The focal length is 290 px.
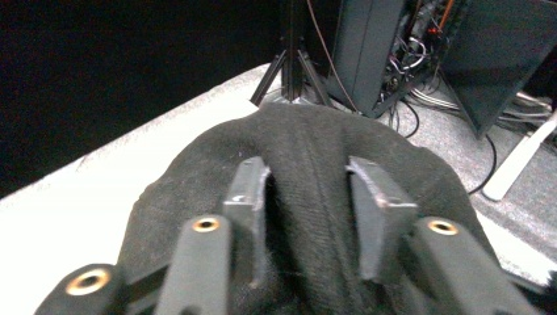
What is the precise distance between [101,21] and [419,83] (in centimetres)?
150.2

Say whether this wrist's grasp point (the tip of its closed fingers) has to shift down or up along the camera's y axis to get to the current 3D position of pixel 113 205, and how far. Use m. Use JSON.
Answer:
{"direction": "down", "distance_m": 0.061}

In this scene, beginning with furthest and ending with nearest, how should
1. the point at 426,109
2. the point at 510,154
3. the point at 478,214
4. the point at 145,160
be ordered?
the point at 426,109
the point at 510,154
the point at 478,214
the point at 145,160

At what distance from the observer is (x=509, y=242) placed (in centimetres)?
103.5

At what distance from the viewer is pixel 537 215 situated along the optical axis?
3.613ft

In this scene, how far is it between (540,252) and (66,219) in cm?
140.3

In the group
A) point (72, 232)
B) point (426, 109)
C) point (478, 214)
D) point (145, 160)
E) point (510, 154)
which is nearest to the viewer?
point (72, 232)

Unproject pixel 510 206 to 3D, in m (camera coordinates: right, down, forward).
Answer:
(0.930, 0.193, 1.128)

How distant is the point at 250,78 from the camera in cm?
133.1

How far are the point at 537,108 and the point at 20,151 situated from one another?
221.8 centimetres

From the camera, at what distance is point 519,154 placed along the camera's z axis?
4.117 ft

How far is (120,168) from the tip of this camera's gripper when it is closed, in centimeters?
43.9

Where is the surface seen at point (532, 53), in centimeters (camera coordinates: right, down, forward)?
(86.8, -35.8, 96.3)

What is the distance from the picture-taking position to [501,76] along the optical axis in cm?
109.6

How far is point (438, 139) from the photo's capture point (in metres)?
1.38

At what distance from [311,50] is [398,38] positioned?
403mm

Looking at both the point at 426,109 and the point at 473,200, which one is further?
the point at 426,109

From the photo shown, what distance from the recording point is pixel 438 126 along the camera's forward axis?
4.706 feet

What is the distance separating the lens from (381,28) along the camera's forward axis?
1.15m

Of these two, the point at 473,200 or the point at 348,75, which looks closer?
the point at 473,200

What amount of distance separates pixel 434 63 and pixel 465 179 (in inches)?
25.99

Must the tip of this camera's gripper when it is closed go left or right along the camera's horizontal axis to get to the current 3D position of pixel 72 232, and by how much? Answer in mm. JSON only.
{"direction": "left", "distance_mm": 293}

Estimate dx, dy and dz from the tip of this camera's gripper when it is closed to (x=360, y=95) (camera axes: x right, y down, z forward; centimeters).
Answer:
(41.0, -32.7, 132.1)

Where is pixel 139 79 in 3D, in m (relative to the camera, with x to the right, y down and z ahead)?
(-0.489, -0.282, 1.010)

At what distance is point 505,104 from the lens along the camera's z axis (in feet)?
3.53

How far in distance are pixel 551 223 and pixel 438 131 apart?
22.09 inches

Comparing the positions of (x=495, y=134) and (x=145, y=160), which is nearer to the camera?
(x=145, y=160)
